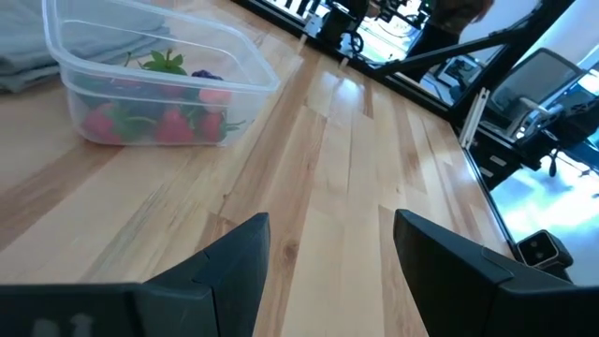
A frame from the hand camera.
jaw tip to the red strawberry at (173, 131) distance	0.20 m
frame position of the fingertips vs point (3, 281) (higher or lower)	higher
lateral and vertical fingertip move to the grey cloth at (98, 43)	left 0.20 m, up 0.07 m
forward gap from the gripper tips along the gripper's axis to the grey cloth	0.21 m
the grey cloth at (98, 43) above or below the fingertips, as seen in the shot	above
